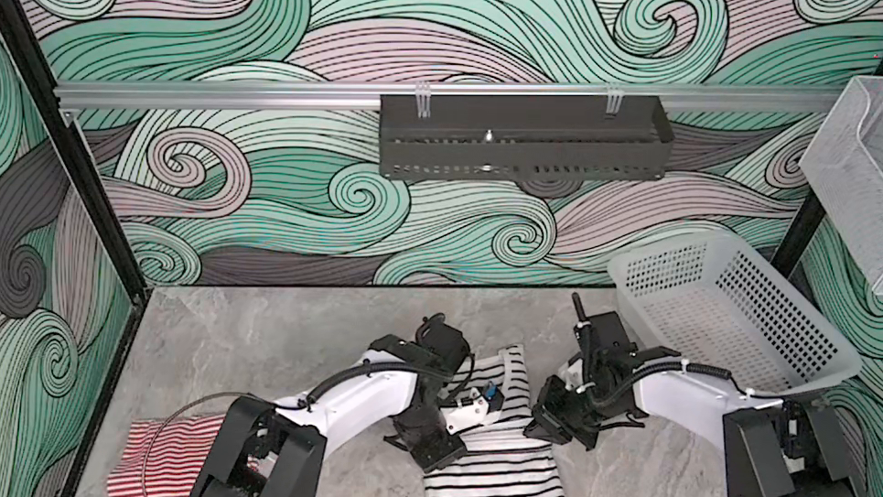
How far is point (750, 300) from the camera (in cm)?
115.6
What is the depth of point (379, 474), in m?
0.995
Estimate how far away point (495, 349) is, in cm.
113.4
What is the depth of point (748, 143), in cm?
105.1
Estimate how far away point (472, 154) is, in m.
0.900
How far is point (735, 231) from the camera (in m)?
1.190
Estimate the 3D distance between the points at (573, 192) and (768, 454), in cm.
67.8
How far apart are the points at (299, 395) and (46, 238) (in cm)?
61.9
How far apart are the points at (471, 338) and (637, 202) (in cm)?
36.6
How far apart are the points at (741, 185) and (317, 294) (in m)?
0.760
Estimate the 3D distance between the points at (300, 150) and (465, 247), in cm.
33.8
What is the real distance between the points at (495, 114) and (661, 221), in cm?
39.1
